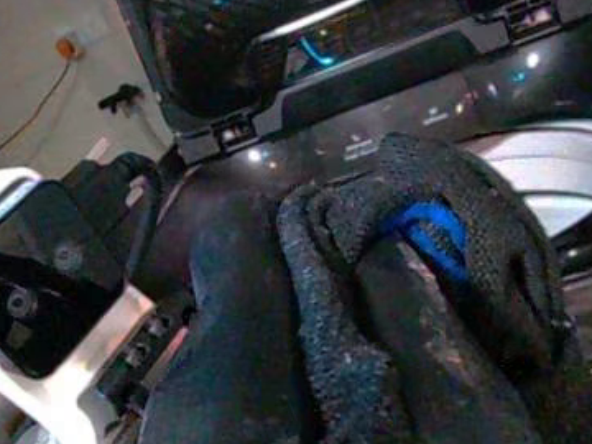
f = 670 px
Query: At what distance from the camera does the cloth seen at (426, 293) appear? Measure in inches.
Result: around 2.9 in
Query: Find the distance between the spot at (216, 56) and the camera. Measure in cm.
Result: around 74.3 cm
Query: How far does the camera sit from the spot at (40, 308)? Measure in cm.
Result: around 16.6 cm
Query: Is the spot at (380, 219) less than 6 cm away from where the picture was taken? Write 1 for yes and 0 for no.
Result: 0
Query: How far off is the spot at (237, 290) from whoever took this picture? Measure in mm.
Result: around 71 mm
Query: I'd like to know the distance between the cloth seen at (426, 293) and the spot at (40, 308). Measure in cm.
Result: around 12.2 cm
